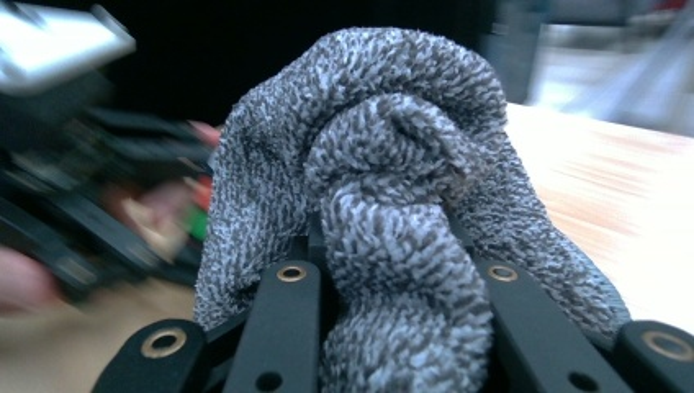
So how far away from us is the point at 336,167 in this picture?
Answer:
The depth is 7.7 centimetres.
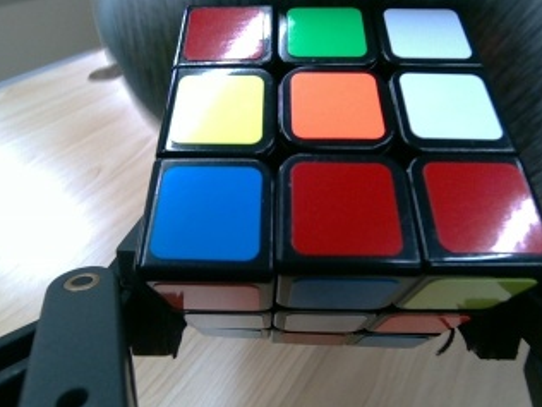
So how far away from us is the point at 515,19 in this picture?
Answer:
The depth is 9.8 centimetres.
